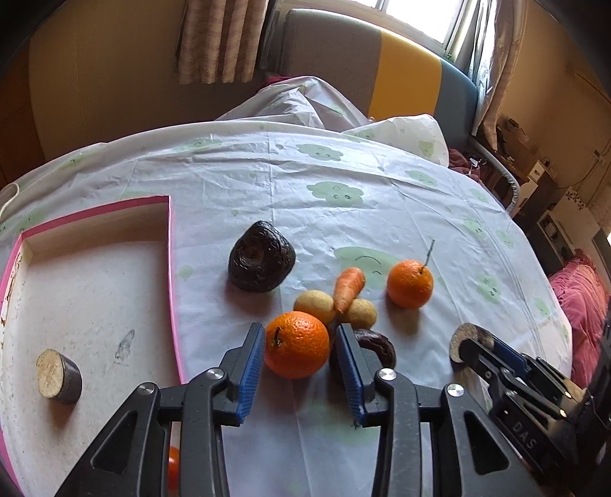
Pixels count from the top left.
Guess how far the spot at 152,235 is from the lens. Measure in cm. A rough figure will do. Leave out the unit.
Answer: 17
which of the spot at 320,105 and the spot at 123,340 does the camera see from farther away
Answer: spot at 320,105
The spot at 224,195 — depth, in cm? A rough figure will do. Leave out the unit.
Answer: 22
